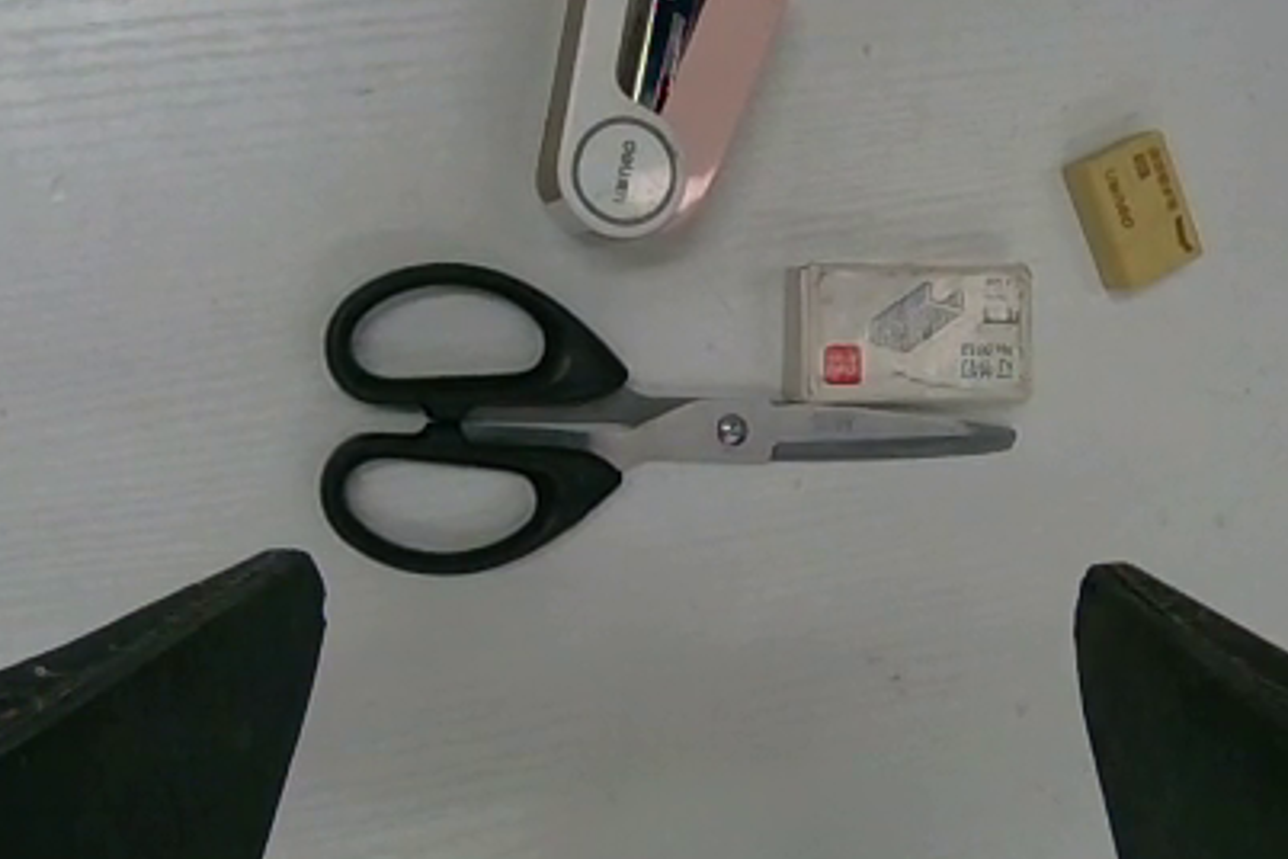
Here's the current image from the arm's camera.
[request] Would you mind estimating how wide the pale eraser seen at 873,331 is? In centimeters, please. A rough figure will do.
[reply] Roughly 3cm.
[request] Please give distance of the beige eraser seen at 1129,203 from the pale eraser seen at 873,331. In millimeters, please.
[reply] Roughly 71mm.
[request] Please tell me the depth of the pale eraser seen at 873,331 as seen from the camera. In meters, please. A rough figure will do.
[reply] Roughly 0.27m.
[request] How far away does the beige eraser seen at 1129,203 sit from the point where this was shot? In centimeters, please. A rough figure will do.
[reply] Roughly 29cm.
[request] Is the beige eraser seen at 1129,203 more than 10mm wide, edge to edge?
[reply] Yes.
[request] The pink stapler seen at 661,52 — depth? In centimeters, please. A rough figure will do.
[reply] Roughly 25cm.
